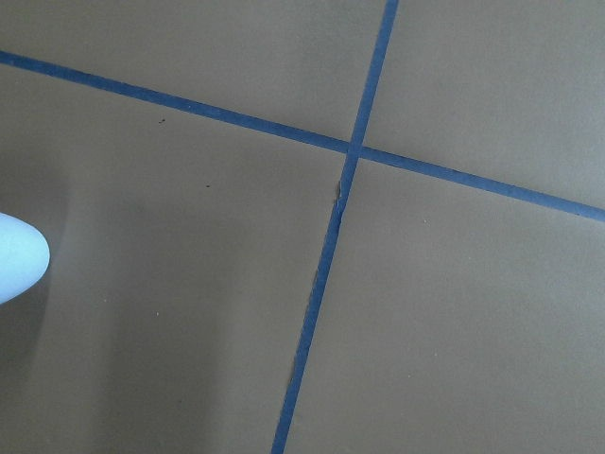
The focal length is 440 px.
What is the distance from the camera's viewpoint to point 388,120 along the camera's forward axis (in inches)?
14.56

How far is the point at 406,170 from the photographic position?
1.216 ft

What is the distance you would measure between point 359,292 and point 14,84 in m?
0.33

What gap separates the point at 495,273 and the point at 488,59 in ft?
0.60

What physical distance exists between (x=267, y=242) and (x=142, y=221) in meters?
0.10

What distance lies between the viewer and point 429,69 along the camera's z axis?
0.37m

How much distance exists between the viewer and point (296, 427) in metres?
0.36

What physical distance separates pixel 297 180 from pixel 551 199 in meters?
0.22

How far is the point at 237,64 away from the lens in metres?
0.36

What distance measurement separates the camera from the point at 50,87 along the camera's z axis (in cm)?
35.5

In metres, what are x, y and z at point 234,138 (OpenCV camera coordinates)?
(-0.057, -0.072, 0.363)

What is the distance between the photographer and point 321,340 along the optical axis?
0.36 meters

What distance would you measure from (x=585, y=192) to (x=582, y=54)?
12.1cm

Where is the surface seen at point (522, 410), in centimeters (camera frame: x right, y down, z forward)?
(18.8, 15.9, 37.5)

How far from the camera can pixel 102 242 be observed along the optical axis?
356mm

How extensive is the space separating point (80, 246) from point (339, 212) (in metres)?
0.21

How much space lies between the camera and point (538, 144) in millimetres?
377

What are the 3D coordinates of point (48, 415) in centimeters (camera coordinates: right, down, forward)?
(-20.7, 15.4, 35.3)
